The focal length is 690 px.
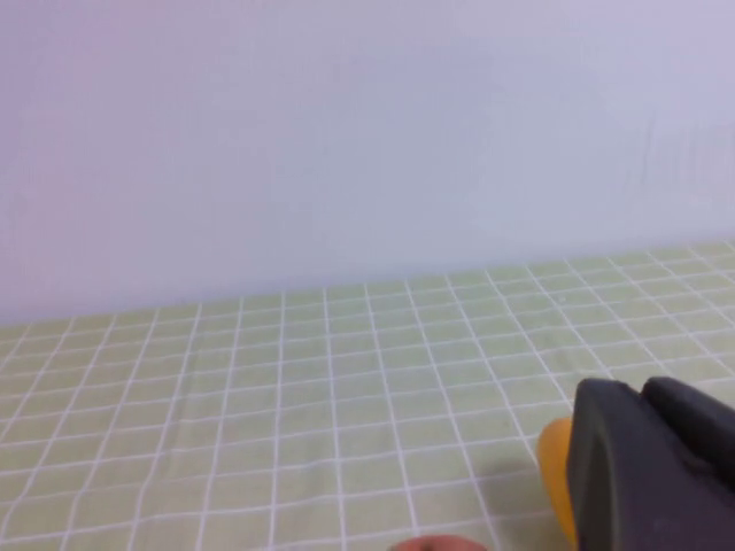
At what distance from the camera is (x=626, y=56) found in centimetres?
73.5

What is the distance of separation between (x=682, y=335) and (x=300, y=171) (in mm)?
419

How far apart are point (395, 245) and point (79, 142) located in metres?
0.357

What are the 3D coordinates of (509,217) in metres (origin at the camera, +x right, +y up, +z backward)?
(0.170, 0.079, -0.809)

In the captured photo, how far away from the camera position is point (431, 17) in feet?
2.289

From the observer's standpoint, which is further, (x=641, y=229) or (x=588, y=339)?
(x=641, y=229)

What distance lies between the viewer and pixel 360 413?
1.919ft

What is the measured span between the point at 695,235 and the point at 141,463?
0.673 metres

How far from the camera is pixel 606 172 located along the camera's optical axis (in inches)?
31.23

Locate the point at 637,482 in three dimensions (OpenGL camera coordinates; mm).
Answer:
(31, -22, -79)

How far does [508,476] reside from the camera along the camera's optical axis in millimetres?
497

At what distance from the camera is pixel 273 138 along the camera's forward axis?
0.740 metres

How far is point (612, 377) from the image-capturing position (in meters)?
0.599

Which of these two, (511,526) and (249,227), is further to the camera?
(249,227)

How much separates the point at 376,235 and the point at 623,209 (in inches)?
11.46

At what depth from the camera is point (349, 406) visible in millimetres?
595

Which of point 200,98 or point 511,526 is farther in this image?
point 200,98
